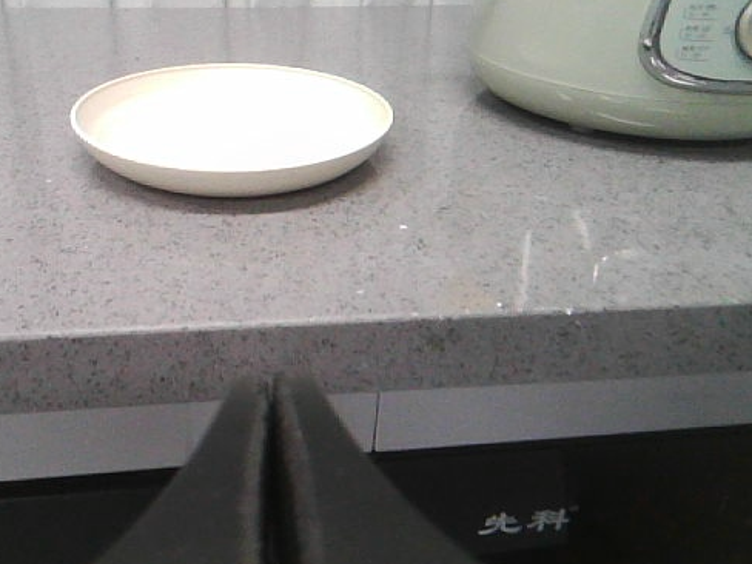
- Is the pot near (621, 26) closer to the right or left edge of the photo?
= right
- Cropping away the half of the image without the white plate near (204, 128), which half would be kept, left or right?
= left
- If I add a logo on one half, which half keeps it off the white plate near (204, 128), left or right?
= right
